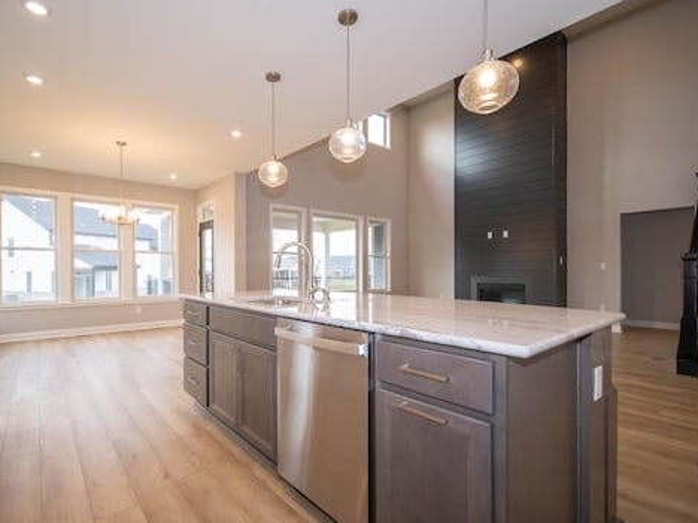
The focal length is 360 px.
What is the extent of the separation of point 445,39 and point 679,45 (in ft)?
18.2

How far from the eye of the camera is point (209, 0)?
6.82ft

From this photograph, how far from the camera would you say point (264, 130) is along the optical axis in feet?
13.5

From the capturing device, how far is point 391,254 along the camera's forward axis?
8282mm

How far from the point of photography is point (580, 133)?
654 centimetres

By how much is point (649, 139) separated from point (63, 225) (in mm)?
9280

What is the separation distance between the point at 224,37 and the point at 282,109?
46.3 inches

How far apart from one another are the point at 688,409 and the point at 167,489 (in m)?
3.61

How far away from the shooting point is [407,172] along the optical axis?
8653 mm

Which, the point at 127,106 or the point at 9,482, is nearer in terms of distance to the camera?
the point at 9,482

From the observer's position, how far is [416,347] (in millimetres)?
1229

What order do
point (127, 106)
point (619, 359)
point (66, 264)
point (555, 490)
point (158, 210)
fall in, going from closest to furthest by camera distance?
point (555, 490)
point (127, 106)
point (619, 359)
point (66, 264)
point (158, 210)

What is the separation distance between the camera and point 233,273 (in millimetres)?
5672

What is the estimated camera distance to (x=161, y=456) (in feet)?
6.81

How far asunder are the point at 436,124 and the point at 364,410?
792cm

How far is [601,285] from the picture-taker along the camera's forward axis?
20.5 ft

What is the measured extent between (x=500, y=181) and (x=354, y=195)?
2710 millimetres

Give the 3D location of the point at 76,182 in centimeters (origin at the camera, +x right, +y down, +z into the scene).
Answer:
(-447, -129, 557)

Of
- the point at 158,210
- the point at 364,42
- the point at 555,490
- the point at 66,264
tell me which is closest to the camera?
the point at 555,490

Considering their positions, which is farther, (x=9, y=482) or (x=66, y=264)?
(x=66, y=264)

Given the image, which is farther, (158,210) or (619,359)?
(158,210)

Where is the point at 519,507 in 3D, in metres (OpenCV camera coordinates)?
(0.48, 0.71, 1.10)

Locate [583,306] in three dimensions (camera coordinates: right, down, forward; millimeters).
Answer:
(3922, 750, 6495)
